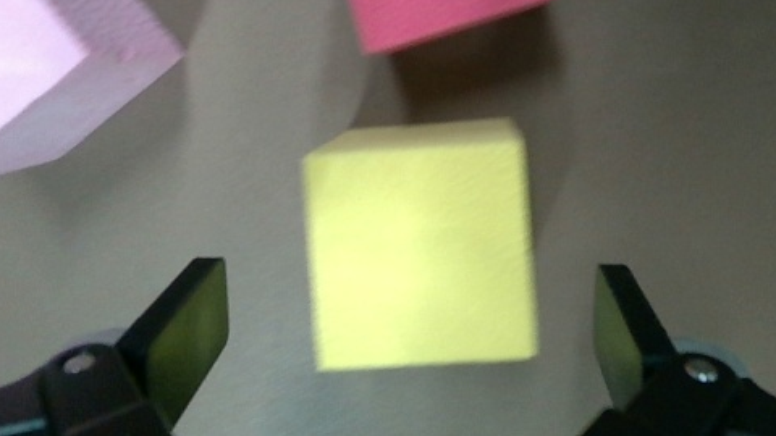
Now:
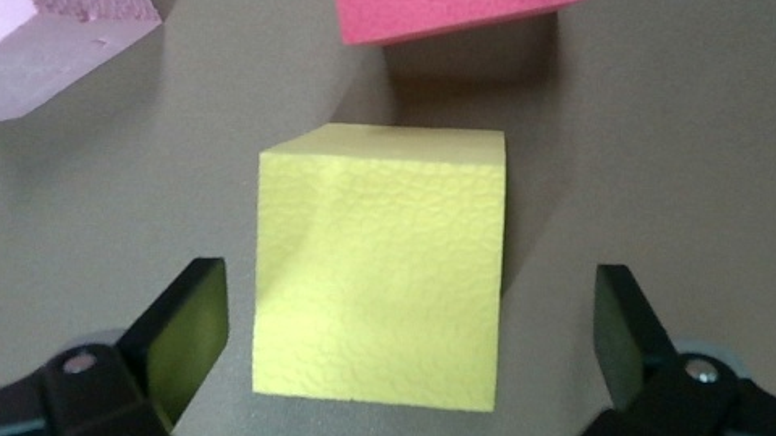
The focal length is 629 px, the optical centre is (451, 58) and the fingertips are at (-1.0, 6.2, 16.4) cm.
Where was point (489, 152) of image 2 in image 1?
[501, 134]
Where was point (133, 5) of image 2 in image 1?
[158, 42]
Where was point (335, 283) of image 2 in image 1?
[381, 265]
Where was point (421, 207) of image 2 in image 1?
[448, 188]
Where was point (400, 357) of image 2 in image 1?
[446, 323]
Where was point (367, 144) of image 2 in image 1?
[394, 139]
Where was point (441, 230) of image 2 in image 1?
[468, 206]
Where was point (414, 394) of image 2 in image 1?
[463, 353]
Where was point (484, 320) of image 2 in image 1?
[516, 280]
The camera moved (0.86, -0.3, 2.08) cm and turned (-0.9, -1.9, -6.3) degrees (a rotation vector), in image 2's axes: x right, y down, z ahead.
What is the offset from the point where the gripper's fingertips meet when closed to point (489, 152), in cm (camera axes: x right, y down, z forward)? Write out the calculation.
Same point in image 1: (501, 134)
Lens distortion: small
Corrected for the turn = (501, 134) rotated by (0.9, 1.9, 6.3) degrees = (514, 130)
Parallax in x = 514 - 489 = 25 px
Pixels from centre = 514 - 451 = 63 px
Depth = (focal length * move right - pixels from centre * move ahead) / parallax = (629 * 0.86 - 63 * 2.08) / 25 = (540.94 - 131.04) / 25 = 409.9 / 25 = 16.4 cm
Right of the camera = (x - centre x) * depth / focal length = (489 - 451) * 16.4 / 629 = 1.0 cm
Down from the camera = (y - centre y) * depth / focal length = (152 - 58) * 16.4 / 629 = 2.5 cm
From the fingertips = (right, down, depth) - fingertips = (1.0, 2.5, 16.4) - (-1.0, 6.2, 16.4) = (2.0, -3.7, 0.0) cm
Between the fingers? no
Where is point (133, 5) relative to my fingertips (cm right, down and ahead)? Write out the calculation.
Same point in image 1: (158, 42)
Lens distortion: small
Corrected for the turn = (158, 42) rotated by (0.9, 1.9, 6.3) degrees = (187, 2)
Parallax in x = 187 - 133 = 54 px
Pixels from centre = 187 - 451 = -264 px
Depth = (focal length * move right - pixels from centre * move ahead) / parallax = (629 * 0.86 - (-264) * 2.08) / 54 = (540.94 - (-549.12)) / 54 = 1090.06 / 54 = 20.2 cm
Right of the camera = (x - centre x) * depth / focal length = (133 - 451) * 20.2 / 629 = -10.2 cm
Down from the camera = (y - centre y) * depth / focal length = (5 - 58) * 20.2 / 629 = -1.7 cm
From the fingertips = (right, down, depth) - fingertips = (-10.2, -1.7, 20.2) - (-1.0, 6.2, 16.4) = (-9.2, -7.9, 3.8) cm
Between the fingers? no
